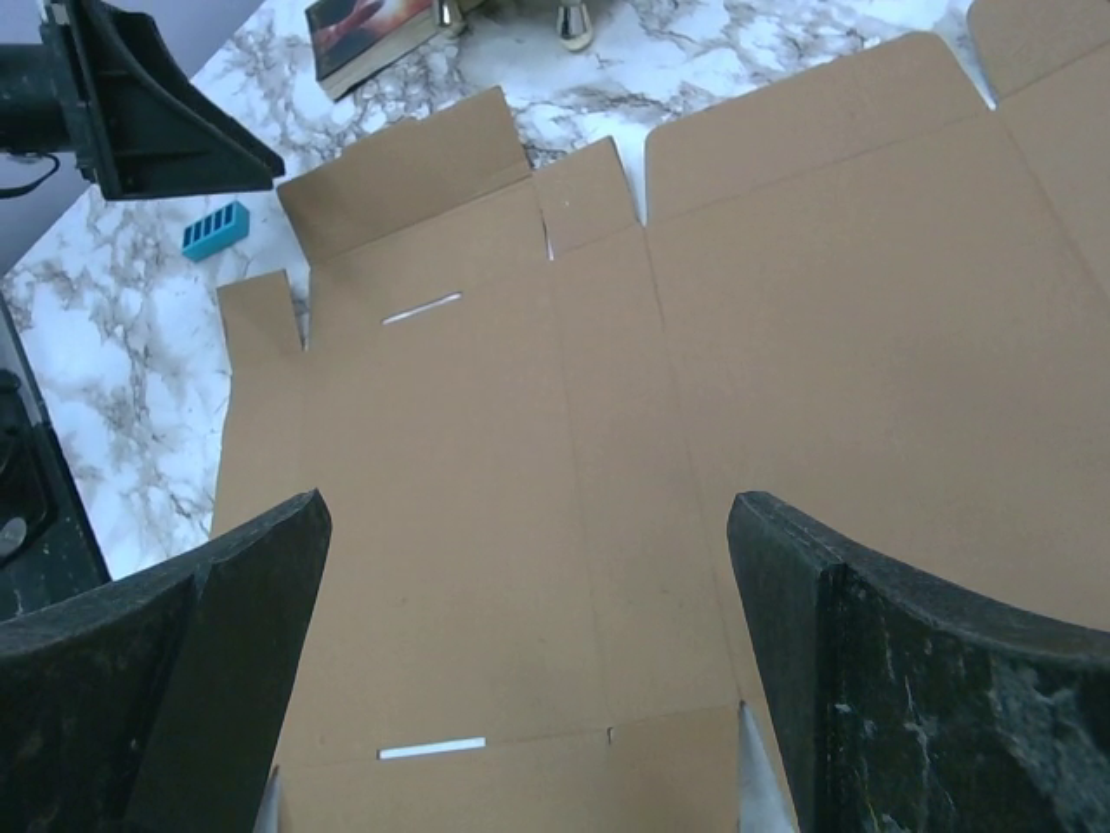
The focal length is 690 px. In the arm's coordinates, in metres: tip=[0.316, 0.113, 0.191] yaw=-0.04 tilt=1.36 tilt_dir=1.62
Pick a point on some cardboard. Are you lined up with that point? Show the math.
Cardboard: pixel (850, 321)
Where the gripper would land, going straight down: (693, 627)
Error right in the picture ≈ 0.091 m
Error up in the picture ≈ 0.133 m
Picture right, in the arm's axes = (cos(yaw), sin(yaw)) = (cos(-0.04), sin(-0.04)) = (0.999, -0.040)
Picture up, in the arm's axes = (-sin(yaw), cos(yaw)) = (0.040, 0.999)
Move = error right · picture right + error up · picture up = 0.091 · (0.999, -0.040) + 0.133 · (0.040, 0.999) = (0.096, 0.129) m
Goal = tip + move = (0.316, 0.113) + (0.096, 0.129) = (0.412, 0.242) m
Length of the move = √(0.096² + 0.129²) = 0.161 m
Lined up (within 0.02 m)? 0.161 ≥ 0.02, so no
